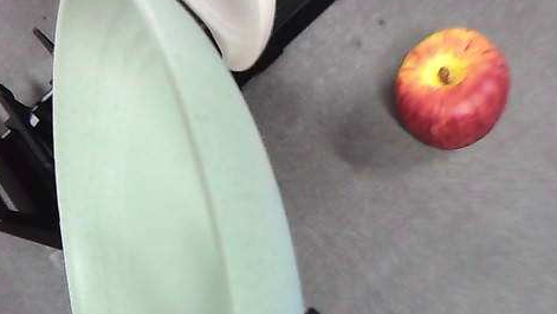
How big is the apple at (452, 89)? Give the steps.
True size ≈ 7.5 cm
Edges: (413, 49), (491, 128)
Apparent size = √((491 - 413)² + (128 - 49)²) = 111 px
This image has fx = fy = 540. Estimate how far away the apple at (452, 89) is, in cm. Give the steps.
Depth = focal length · true size / apparent size = 540 · 7.5 / 111 = 36.5 cm
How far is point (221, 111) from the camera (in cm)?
10.1
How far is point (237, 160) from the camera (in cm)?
9.7
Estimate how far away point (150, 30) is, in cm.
10.8
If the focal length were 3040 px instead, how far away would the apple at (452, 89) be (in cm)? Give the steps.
Depth = focal length · true size / apparent size = 3040 · 7.5 / 111 = 205.4 cm
